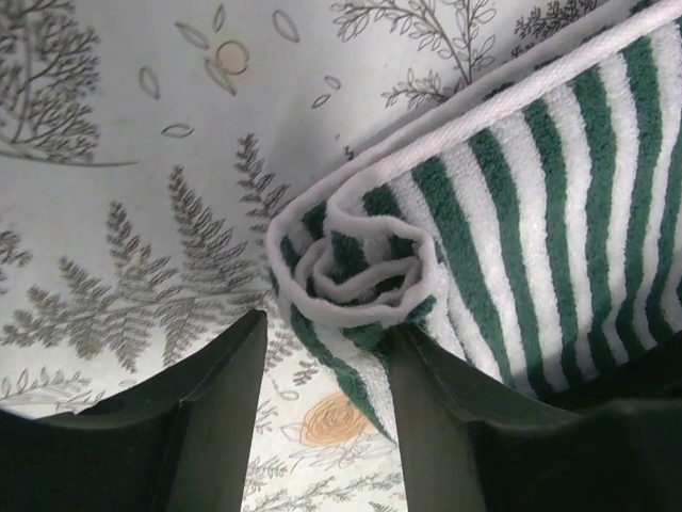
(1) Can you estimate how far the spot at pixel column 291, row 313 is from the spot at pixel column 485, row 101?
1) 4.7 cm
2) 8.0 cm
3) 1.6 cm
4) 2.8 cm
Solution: 2)
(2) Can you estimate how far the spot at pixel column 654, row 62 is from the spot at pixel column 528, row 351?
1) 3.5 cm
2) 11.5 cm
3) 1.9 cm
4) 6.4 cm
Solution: 2)
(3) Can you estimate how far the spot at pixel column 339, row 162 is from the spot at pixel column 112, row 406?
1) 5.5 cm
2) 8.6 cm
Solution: 2)
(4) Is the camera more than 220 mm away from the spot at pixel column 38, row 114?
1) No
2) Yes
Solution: 1)
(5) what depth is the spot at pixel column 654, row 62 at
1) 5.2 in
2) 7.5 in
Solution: 1)
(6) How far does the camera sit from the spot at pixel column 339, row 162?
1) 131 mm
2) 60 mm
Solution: 1)
